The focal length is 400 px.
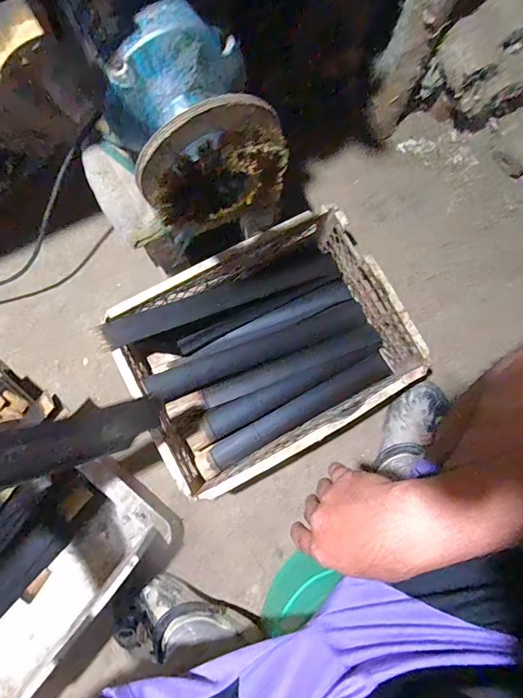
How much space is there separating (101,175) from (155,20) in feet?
0.73

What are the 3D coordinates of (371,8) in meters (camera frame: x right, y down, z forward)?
(0.160, -0.496, 0.580)

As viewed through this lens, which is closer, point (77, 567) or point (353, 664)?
point (353, 664)

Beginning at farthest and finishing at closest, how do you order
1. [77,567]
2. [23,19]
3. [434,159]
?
1. [434,159]
2. [77,567]
3. [23,19]

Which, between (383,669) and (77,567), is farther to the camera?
(77,567)

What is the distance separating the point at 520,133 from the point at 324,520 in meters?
0.82

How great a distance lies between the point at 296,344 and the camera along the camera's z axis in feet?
2.44

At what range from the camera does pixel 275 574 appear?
67.7cm

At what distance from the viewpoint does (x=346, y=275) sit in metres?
0.71

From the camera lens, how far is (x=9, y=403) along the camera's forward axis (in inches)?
22.98

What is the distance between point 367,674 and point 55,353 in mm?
665

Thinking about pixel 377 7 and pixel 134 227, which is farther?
pixel 377 7

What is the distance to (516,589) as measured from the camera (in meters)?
0.33

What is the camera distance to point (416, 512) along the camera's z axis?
0.27 meters

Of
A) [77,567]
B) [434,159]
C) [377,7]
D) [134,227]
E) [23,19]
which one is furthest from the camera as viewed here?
[434,159]

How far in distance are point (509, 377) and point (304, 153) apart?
563 mm

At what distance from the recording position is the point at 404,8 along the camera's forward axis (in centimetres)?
57.5

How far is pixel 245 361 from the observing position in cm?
72.4

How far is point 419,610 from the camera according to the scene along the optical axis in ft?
1.20

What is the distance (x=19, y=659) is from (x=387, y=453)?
0.67m

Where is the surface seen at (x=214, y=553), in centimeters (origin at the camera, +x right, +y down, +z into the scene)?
(-8.0, 34.8, 67.7)

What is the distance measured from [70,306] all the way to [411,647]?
711mm

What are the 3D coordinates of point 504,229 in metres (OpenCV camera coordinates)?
(0.488, -0.240, 0.799)
